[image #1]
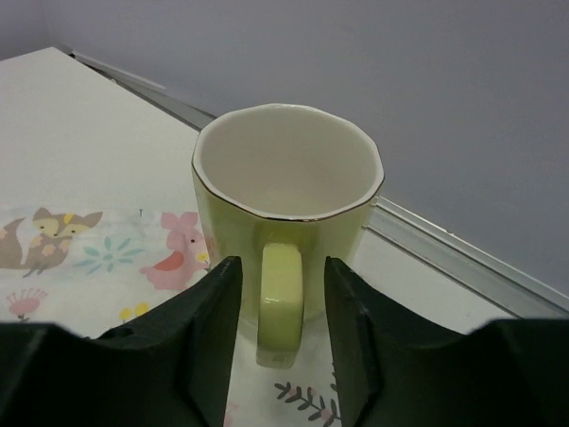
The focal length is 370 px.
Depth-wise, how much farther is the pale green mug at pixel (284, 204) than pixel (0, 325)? 16.5 centimeters
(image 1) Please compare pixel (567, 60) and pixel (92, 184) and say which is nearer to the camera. Pixel (567, 60)
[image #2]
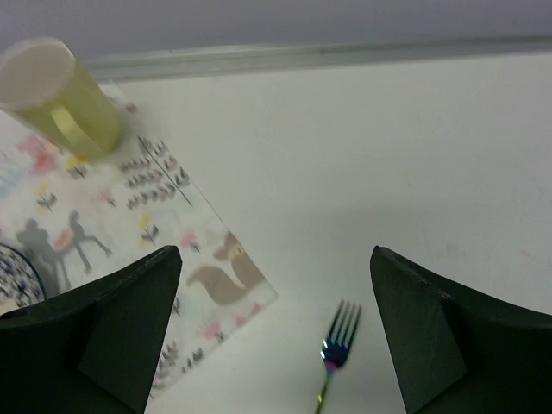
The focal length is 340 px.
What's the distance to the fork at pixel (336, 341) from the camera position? 29.5 centimeters
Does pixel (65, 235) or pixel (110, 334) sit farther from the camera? Pixel (65, 235)
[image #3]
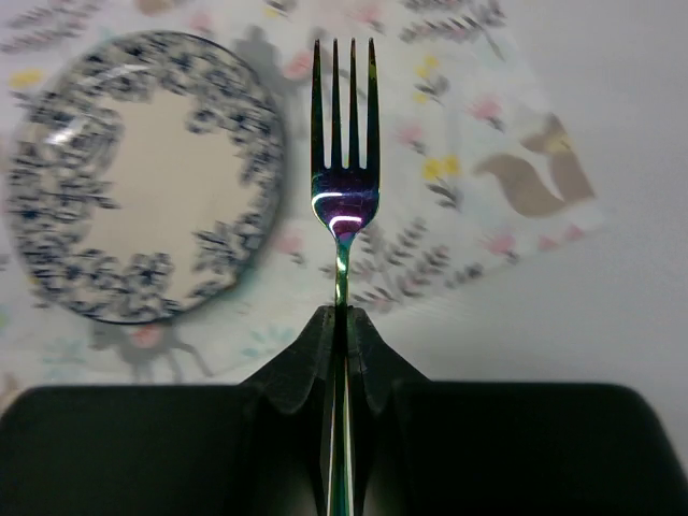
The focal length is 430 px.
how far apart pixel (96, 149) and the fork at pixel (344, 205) 26.1 centimeters
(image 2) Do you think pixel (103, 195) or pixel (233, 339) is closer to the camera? Pixel (233, 339)
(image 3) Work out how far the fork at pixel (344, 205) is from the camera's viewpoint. 14.1 centimeters
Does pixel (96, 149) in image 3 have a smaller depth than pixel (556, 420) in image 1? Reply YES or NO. NO
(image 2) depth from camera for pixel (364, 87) 38.7 centimeters
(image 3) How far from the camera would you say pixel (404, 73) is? 28.9 centimeters
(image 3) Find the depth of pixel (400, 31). 29.3 centimeters
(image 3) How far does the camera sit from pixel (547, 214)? 26.5 centimeters
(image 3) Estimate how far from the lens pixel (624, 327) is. 25.0 centimeters
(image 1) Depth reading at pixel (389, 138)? 28.5 centimeters
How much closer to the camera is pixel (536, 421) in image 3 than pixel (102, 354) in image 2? 5.2 centimeters
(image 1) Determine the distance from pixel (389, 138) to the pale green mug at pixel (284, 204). 12.8 centimeters
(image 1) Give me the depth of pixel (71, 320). 21.3 centimeters
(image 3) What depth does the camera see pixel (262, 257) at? 28.8 centimeters
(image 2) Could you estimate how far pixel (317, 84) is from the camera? 39.5 centimeters
